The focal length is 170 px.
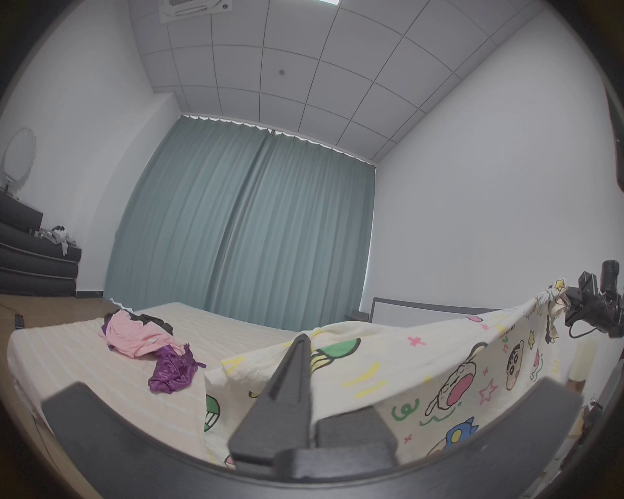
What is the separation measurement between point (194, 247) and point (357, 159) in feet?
8.485

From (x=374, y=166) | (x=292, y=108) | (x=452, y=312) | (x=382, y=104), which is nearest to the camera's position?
(x=452, y=312)

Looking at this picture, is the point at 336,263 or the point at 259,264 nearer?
the point at 259,264

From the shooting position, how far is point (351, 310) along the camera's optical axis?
2004 mm

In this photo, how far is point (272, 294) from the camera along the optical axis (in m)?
1.784

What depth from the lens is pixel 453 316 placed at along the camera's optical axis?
31.46 inches

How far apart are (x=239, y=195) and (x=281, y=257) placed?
0.915 m

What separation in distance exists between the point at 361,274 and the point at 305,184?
53.87 inches

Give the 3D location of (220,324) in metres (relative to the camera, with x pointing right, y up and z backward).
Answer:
(-0.694, -0.576, -1.135)

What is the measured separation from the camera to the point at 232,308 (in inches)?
65.07

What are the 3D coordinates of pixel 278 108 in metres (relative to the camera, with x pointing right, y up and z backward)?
(-0.424, 1.847, -1.797)

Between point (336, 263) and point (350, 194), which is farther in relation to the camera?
point (350, 194)

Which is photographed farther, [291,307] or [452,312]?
[291,307]

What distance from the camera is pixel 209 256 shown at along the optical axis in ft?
5.547

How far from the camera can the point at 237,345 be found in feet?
2.821

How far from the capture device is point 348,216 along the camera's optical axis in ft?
7.161

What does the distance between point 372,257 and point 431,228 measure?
3.011 ft

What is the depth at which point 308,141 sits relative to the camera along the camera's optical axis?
7.399 feet

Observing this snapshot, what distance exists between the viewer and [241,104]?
5.736 feet

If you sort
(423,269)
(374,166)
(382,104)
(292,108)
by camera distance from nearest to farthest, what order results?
(423,269) → (382,104) → (292,108) → (374,166)

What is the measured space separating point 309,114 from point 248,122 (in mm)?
937

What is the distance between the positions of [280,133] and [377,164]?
5.193 feet

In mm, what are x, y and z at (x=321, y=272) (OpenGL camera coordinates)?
(125, -275, -1971)
